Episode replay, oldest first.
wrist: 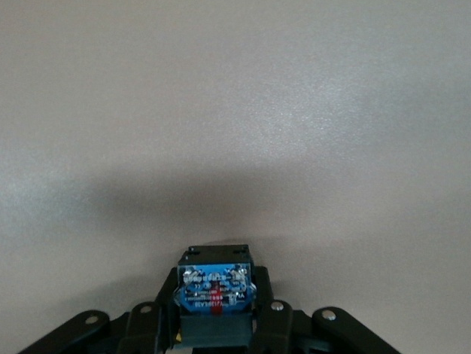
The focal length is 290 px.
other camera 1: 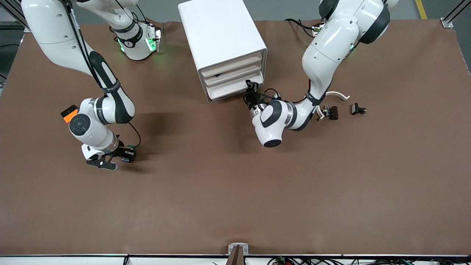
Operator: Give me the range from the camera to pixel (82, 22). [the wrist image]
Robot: 14.7 centimeters.
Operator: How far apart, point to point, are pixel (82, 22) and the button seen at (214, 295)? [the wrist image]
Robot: 14.8 centimeters.
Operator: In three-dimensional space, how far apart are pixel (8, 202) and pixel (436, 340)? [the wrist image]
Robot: 24.1 centimeters.
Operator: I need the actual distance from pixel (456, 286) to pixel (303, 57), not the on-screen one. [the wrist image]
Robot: 14.6 centimeters.
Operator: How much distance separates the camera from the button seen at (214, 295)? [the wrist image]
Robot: 12.7 centimeters.
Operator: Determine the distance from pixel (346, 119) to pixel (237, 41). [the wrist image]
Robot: 6.8 centimeters.
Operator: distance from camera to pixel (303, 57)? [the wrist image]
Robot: 14.6 centimeters.
